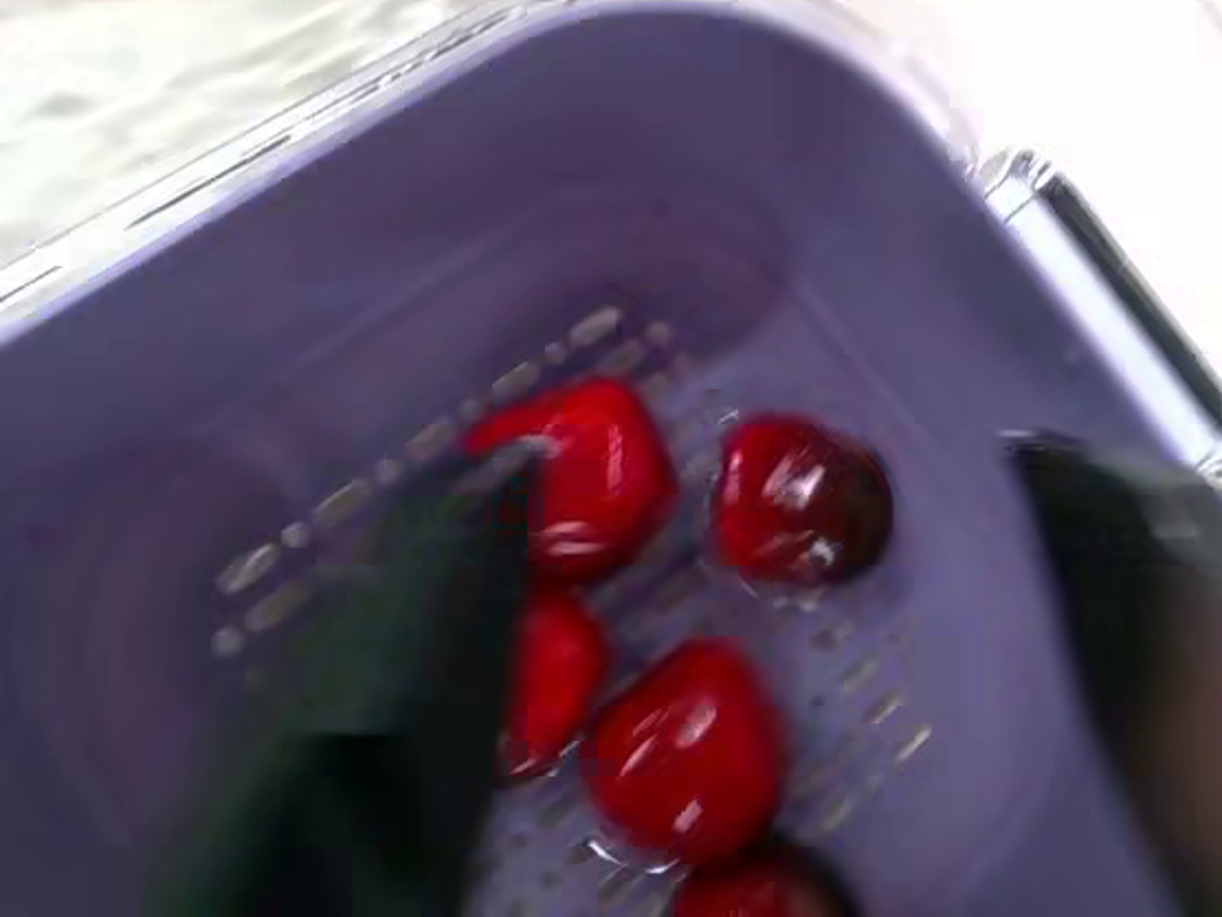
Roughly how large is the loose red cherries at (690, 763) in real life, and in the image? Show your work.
Actual size ≈ 3.2 cm
Edges: (616, 828), (769, 695)
Apparent size = √((769 - 616)² + (828 - 695)²) = 203 px
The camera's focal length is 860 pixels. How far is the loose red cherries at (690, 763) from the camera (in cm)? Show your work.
Distance = focal length × actual size / apparent size = 860 × 3.2 / 203 = 13.6 cm
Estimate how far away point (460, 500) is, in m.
0.083
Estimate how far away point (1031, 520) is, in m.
0.095
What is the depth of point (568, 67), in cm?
10.6
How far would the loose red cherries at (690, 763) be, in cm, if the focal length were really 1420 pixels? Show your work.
Distance = focal length × actual size / apparent size = 1420 × 3.2 / 203 = 22.4 cm
